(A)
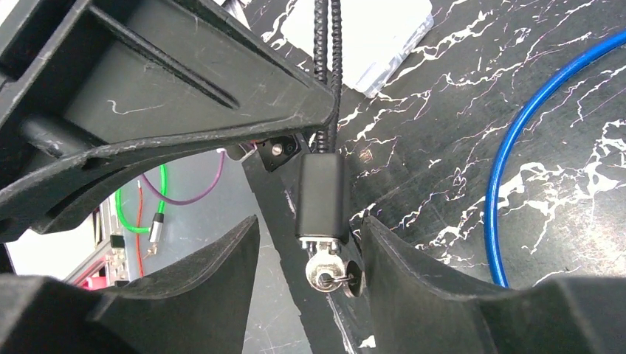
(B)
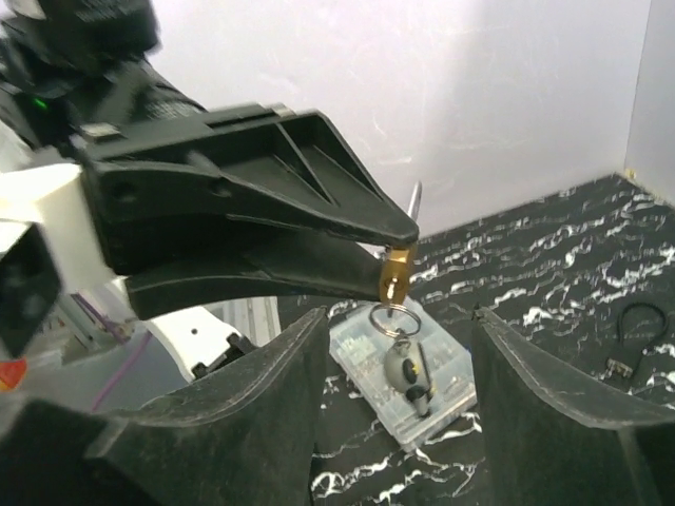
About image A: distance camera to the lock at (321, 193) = 110 millimetres.
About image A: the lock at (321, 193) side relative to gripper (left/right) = Right.
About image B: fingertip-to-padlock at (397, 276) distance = 45 millimetres.
